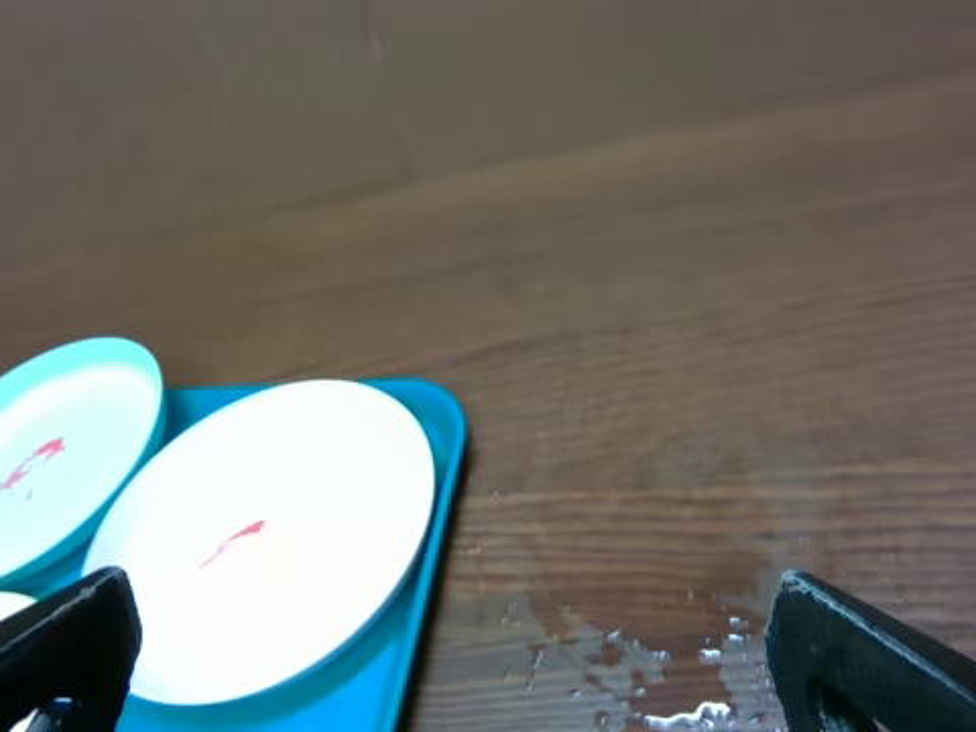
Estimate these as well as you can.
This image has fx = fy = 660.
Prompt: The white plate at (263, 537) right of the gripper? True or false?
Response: false

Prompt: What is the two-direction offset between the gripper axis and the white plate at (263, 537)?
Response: 98 mm left / 152 mm down

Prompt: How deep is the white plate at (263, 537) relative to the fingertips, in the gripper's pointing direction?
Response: 199 mm

